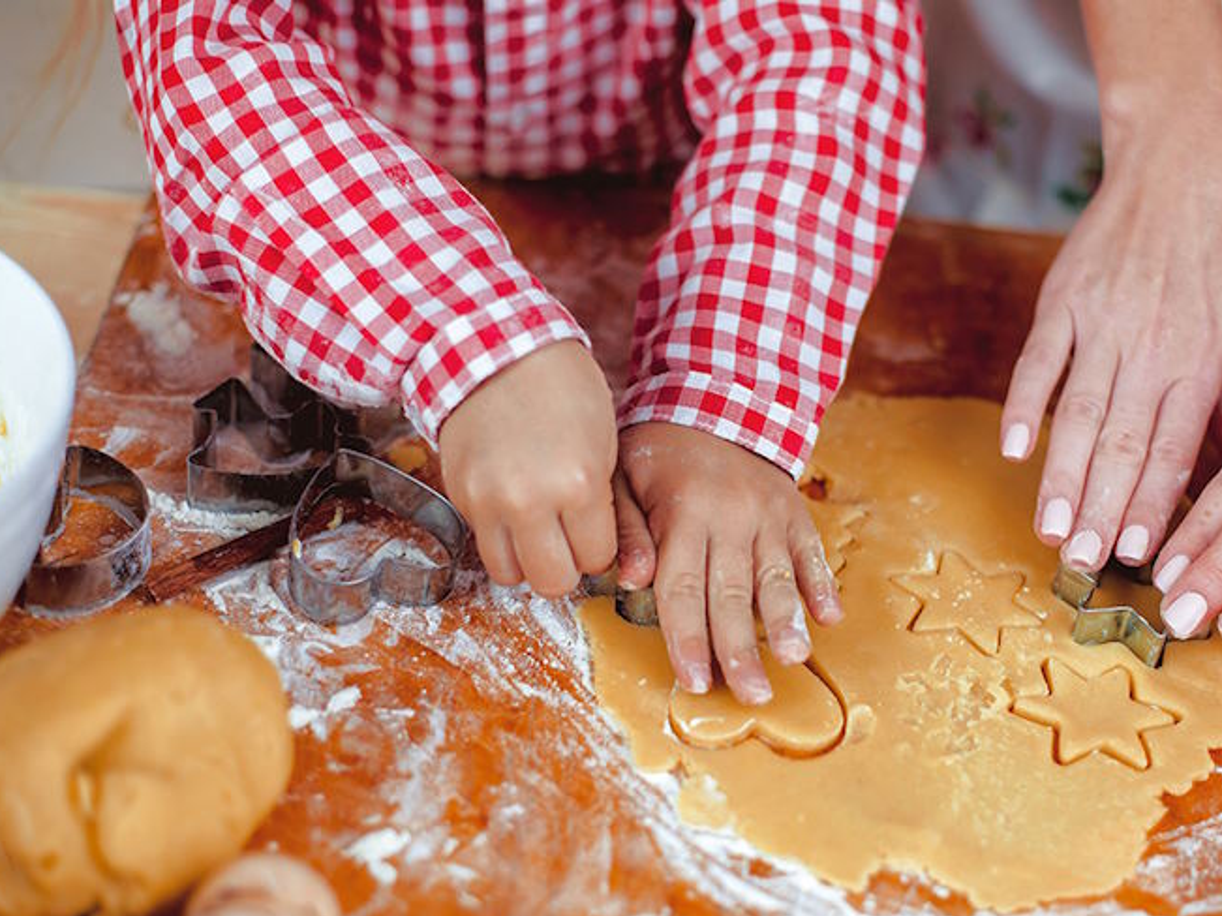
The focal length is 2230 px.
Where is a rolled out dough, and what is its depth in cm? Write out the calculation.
Pixel: (947, 689)
Opposite edges: (586, 605), (1206, 768)
Apparent span = sqrt((1206 - 586)^2 + (768 - 605)^2) = 641 px
Actual span: about 26.5 cm
Distance from the camera = focal length * actual span / apparent span = 2230 * 26.5 / 641 = 92.2 cm
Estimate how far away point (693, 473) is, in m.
0.94
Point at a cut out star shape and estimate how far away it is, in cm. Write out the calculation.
Pixel: (1095, 716)
Opposite edges: (1016, 699), (1176, 721)
Apparent span = sqrt((1176 - 1016)^2 + (721 - 699)^2) = 162 px
Actual span: about 6.7 cm
Distance from the camera = focal length * actual span / apparent span = 2230 * 6.7 / 162 = 92.2 cm
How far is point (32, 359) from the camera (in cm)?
87.2
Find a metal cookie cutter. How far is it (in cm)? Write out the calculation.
Pixel: (387, 569)
Opposite edges: (293, 595), (442, 496)
Apparent span = sqrt((442 - 293)^2 + (595 - 496)^2) = 179 px
Actual span: about 7.5 cm
Distance from the camera = focal length * actual span / apparent span = 2230 * 7.5 / 179 = 93.4 cm
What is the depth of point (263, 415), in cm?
100.9
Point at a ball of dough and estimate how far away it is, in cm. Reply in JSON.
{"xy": [87, 776], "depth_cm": 76.5}
